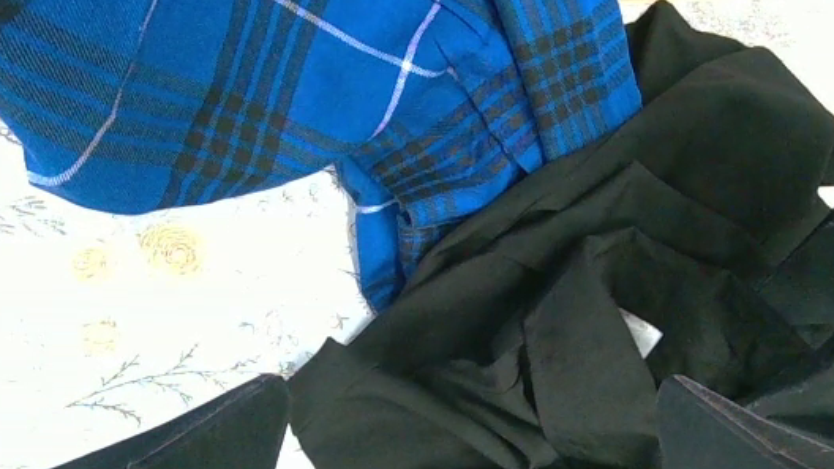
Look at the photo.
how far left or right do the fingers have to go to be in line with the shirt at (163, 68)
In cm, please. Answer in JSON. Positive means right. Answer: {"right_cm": -10.6}
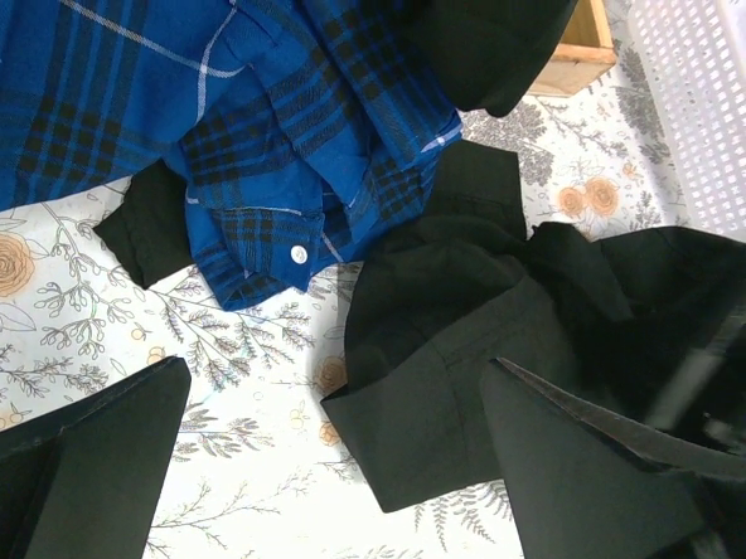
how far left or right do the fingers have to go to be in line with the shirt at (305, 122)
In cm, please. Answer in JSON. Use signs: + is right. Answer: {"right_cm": -1.5}
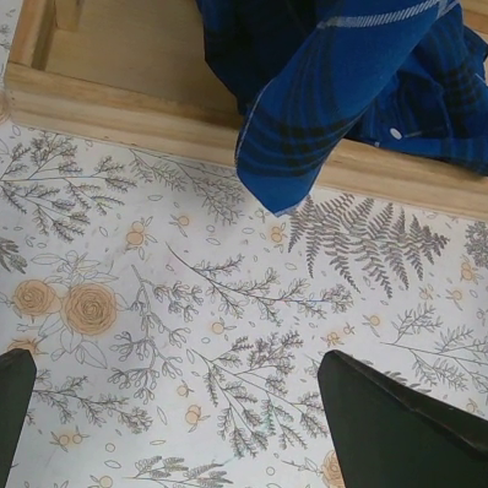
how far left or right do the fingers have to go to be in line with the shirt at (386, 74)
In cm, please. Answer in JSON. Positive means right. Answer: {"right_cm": 7.8}
